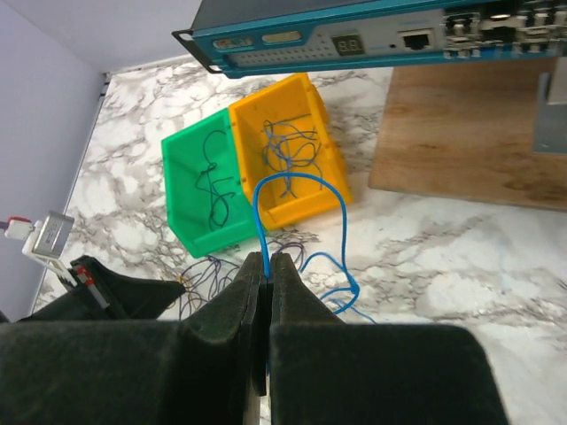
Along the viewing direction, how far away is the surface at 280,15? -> Its depth is about 18.3 centimeters.
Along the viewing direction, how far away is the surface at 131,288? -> Its depth is about 38.7 centimeters.
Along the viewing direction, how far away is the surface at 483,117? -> Its depth is about 40.8 centimeters.
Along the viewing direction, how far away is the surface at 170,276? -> Its depth is about 54.5 centimeters.
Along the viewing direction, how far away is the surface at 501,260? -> Its depth is about 37.1 centimeters.
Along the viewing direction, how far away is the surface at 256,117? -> Its depth is about 49.9 centimeters.
